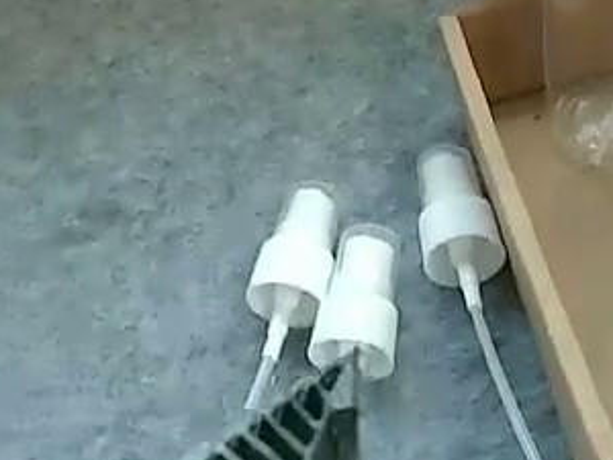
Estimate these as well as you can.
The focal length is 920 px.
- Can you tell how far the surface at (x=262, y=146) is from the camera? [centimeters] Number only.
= 31.9
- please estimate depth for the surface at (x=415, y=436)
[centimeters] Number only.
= 23.9
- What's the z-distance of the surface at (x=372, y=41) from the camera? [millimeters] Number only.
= 339
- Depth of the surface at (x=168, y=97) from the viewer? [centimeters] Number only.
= 34.6
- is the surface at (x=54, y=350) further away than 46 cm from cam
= Nope
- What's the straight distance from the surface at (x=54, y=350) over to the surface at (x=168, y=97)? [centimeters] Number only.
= 10.7
